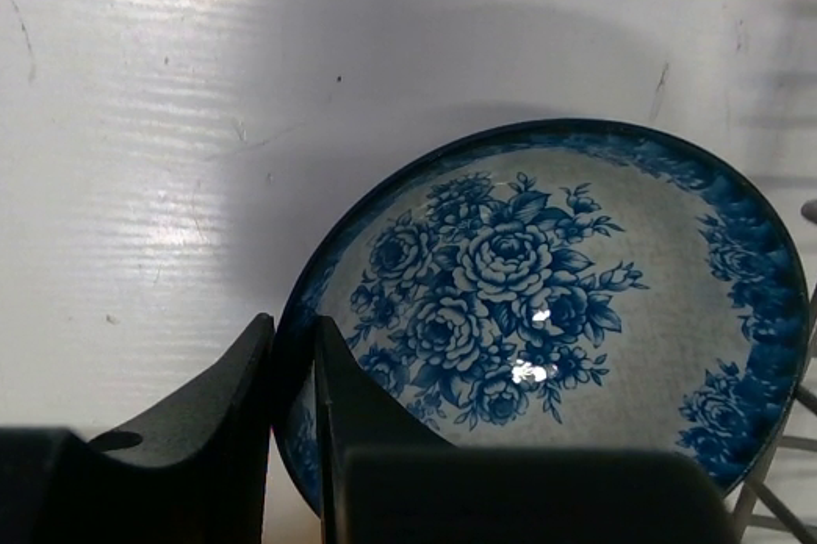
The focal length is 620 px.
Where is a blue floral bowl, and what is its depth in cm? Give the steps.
Location: (568, 282)
Opposite edges: (282, 321), (807, 297)
Span in the image = sqrt((807 - 282)^2 + (321 - 297)^2) = 526 px
Physical span ≈ 12.7 cm
Distance from the camera = focal length * physical span / span in the image = 620 * 12.7 / 526 = 15.0 cm
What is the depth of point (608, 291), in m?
0.163
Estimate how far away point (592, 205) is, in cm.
15.5
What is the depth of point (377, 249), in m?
0.156
